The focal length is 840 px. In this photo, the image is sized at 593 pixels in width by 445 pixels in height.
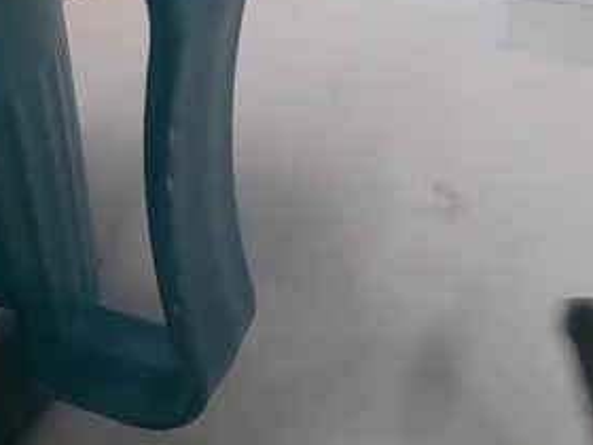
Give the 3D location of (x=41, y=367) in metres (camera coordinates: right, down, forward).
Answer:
(-0.034, 0.020, 0.109)

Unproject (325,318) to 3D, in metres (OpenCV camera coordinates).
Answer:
(0.004, 0.015, 0.136)

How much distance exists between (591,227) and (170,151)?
99mm

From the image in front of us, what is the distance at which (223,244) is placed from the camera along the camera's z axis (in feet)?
0.34

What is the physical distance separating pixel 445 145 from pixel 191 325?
9.2 centimetres

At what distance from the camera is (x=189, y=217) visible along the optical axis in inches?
3.63

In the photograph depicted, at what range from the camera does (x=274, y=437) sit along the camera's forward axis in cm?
11.7

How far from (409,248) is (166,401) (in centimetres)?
6.1

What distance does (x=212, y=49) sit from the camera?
8.3cm

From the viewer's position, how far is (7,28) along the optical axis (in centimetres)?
8.4

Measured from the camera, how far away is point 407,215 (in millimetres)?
158

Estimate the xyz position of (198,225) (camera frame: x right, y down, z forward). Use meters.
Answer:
(-0.011, 0.000, 0.095)

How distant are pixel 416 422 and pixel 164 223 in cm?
5.2

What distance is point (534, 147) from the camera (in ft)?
0.58

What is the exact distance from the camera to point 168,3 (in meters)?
0.07

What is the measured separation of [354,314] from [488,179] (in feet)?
0.16

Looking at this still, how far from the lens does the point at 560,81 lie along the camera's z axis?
198mm
